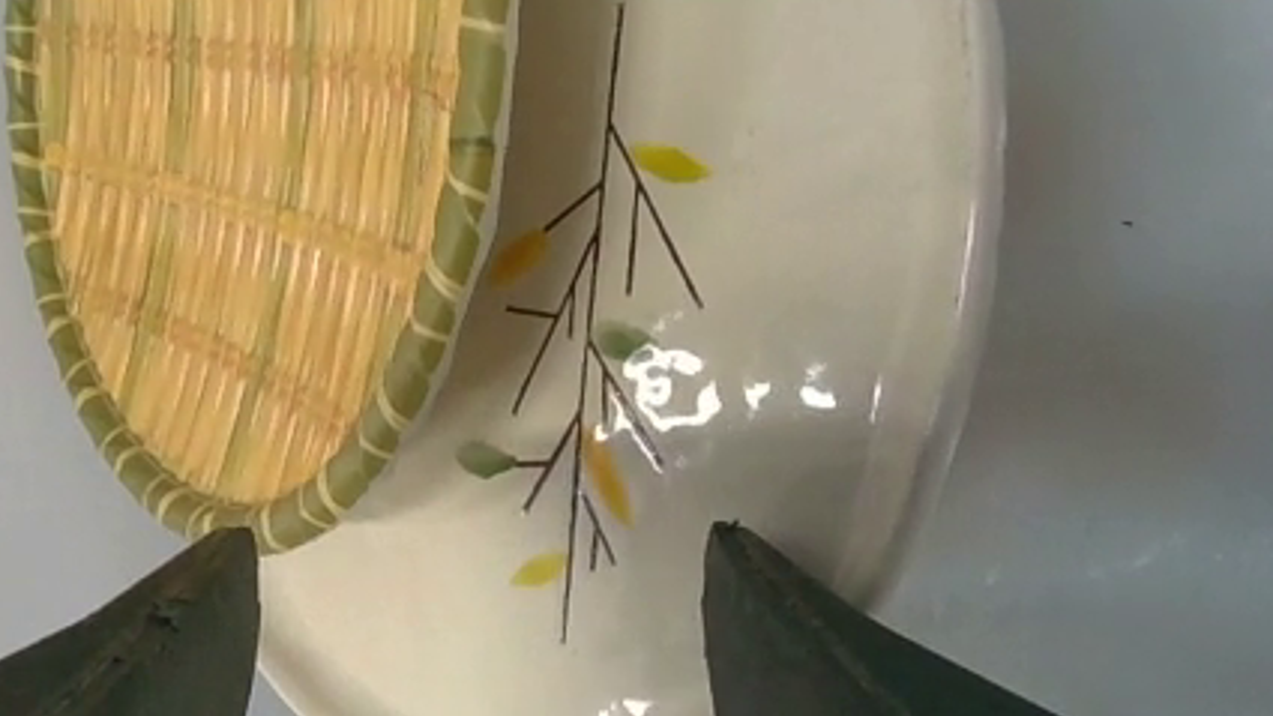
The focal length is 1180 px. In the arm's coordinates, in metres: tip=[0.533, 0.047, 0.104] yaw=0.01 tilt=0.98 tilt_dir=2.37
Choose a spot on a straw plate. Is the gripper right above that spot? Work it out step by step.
Straw plate: pixel (274, 378)
Spot straight below the gripper: (595, 511)
Error right in the image ≈ -0.071 m
Error up in the image ≈ 0.008 m
Image right, in the arm's axes = (cos(yaw), sin(yaw)) = (cos(0.01), sin(0.01)) = (1.000, 0.010)
Image up, in the arm's axes = (-sin(yaw), cos(yaw)) = (-0.010, 1.000)
Move = error right × image right + error up × image up = -0.071 × (1.000, 0.010) + 0.008 × (-0.010, 1.000) = (-0.071, 0.007) m
New position = tip + move = (0.533, 0.047) + (-0.071, 0.007) = (0.462, 0.054) m
Distance to move = √((-0.071)² + 0.007²) = 0.071 m
Lined up (within 0.02 m)? 0.071 ≥ 0.02, so no
